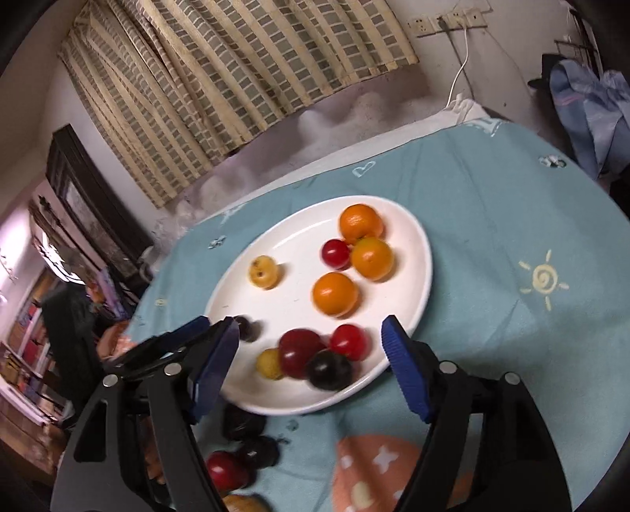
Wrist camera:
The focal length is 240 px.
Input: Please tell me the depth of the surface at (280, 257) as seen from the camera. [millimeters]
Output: 316 mm, roughly.
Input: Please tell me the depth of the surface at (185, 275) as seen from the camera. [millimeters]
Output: 470 mm, roughly.
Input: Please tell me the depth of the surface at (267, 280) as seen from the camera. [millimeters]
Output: 277 mm, roughly.
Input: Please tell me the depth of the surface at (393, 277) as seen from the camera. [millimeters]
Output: 206 mm, roughly.
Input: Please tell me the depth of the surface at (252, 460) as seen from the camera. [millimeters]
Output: 132 mm, roughly.
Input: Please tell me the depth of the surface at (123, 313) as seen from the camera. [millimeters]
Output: 1511 mm, roughly.
